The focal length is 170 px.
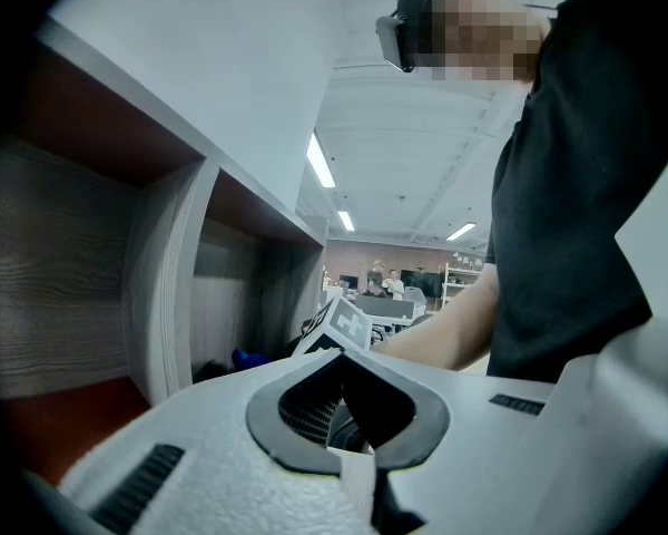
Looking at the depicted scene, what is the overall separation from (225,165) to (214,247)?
0.595 ft

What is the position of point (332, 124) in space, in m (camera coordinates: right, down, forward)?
(-0.028, -1.654, 1.599)

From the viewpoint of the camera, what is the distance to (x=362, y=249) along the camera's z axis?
3902 mm

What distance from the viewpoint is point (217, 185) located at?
11.1cm

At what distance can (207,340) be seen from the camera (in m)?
0.225

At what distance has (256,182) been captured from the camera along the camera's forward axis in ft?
0.415

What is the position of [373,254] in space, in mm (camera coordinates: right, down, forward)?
(919, -301, 3842)

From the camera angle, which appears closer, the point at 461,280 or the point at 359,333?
the point at 359,333

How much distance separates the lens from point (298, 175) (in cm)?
46.8

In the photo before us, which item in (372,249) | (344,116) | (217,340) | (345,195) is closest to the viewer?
(217,340)

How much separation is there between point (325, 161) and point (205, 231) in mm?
1829

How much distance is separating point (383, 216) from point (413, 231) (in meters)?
0.826

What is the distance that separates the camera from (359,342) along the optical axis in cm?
17.7

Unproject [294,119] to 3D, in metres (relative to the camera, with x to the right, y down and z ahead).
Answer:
(-0.113, -0.416, 0.379)

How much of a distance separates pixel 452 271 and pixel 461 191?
6.321 ft

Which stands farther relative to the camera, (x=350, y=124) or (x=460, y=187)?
(x=460, y=187)

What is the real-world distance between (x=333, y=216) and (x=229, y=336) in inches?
144.69

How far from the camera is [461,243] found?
11.537ft

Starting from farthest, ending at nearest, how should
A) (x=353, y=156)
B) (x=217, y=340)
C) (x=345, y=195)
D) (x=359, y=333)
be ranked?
(x=345, y=195) → (x=353, y=156) → (x=217, y=340) → (x=359, y=333)

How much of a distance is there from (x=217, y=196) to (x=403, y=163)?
256.2 centimetres

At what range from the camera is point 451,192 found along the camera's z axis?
2290mm

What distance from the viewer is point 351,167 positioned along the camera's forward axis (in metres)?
2.300

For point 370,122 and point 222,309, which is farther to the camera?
point 370,122
